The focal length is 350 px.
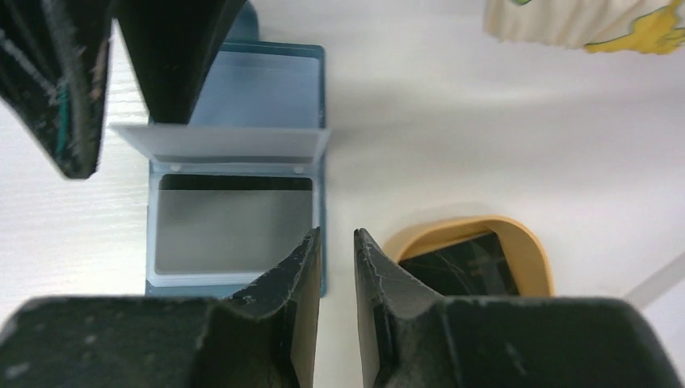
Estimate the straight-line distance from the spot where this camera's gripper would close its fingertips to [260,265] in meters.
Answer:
0.064

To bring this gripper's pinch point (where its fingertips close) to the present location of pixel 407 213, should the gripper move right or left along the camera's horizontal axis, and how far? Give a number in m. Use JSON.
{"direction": "right", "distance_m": 0.046}

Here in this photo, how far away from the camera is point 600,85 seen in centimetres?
26.5

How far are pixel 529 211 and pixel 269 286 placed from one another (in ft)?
0.733

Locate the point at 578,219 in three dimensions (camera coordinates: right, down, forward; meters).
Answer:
(0.176, 0.018, 0.256)

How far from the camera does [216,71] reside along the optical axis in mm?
204

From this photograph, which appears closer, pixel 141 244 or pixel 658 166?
pixel 141 244

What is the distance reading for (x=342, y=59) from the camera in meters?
0.228

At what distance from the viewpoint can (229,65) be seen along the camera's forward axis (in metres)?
0.205

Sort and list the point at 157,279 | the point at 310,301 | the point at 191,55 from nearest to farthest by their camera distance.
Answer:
the point at 310,301 → the point at 191,55 → the point at 157,279

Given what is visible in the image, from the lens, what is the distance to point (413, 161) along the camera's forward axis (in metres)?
0.234

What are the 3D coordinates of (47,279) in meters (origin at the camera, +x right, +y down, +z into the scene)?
(-0.162, 0.046, 0.191)

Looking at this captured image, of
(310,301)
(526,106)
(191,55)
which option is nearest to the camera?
(310,301)

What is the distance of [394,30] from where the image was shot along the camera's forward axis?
0.773 ft

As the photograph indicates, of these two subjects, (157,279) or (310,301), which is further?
(157,279)

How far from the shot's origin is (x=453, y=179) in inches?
9.39

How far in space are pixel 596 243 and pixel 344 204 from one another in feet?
0.635

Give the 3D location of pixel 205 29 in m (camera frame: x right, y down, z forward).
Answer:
(-0.053, -0.065, 0.137)

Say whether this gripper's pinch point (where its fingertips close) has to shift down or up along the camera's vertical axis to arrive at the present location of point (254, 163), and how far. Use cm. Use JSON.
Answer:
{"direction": "up", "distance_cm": 3.5}

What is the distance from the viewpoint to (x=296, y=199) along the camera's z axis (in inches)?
7.97

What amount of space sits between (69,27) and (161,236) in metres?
0.125

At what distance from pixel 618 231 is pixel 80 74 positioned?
333mm

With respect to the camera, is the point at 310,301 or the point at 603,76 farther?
the point at 603,76

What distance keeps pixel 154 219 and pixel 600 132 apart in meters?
0.315

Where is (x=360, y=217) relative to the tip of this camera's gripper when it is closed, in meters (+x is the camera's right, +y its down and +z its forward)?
(0.014, -0.002, 0.076)

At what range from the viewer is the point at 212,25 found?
0.135m

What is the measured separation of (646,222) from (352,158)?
236mm
